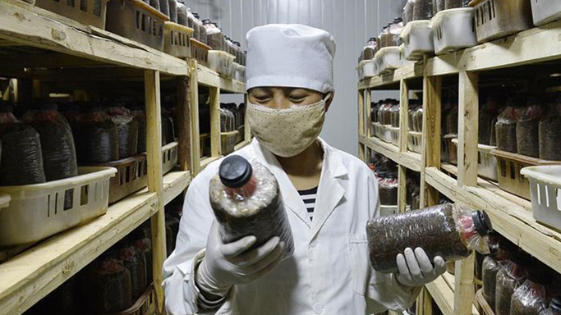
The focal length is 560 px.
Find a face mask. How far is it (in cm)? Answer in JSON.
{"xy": [287, 126], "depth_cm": 122.4}
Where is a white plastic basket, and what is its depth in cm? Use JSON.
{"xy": [54, 205], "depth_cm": 110.0}
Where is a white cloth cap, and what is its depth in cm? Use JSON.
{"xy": [290, 57], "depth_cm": 123.0}
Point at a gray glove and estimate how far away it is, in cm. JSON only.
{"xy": [235, 262], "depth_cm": 100.4}
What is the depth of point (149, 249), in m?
1.736
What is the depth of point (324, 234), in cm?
123.1
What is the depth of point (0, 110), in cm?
109.3
